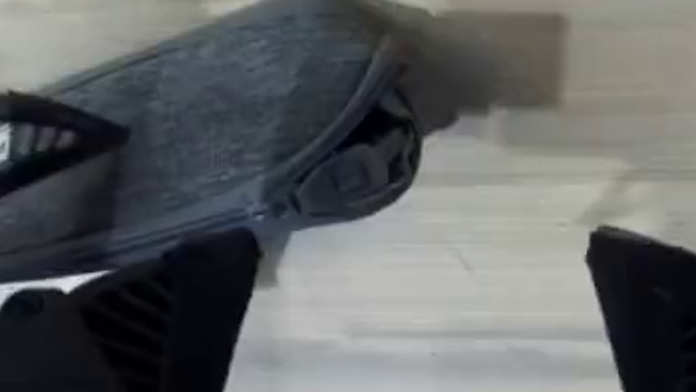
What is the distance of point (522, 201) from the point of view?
0.33 metres

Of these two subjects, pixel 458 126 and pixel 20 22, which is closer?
pixel 458 126

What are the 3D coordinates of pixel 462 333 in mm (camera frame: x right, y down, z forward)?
(59, 71, 371)

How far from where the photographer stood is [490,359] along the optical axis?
1.225 feet

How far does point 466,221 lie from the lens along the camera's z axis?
0.34 meters

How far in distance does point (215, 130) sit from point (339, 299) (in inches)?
5.61

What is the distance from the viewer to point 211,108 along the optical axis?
0.28m

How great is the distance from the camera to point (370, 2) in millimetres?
304

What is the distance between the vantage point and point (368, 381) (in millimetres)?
402

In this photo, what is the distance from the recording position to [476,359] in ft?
1.23

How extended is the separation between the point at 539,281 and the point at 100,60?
232mm

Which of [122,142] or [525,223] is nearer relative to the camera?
[122,142]

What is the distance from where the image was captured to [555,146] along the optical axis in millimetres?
311

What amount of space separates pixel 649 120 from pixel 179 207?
191mm

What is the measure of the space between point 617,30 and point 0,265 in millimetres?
257

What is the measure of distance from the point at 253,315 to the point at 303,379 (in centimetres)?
4.8

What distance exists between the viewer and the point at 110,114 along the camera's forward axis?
0.29 meters

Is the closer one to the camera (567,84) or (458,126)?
(567,84)

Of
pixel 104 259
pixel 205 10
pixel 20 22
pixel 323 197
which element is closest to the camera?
pixel 323 197

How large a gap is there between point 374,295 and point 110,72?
16.3 centimetres

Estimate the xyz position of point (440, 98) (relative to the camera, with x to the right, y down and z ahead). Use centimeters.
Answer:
(4.1, -4.3, 31.6)

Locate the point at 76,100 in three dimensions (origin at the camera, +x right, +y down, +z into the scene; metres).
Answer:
(-0.110, -0.039, 0.309)

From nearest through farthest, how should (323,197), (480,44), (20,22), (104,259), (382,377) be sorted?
(323,197)
(104,259)
(480,44)
(20,22)
(382,377)
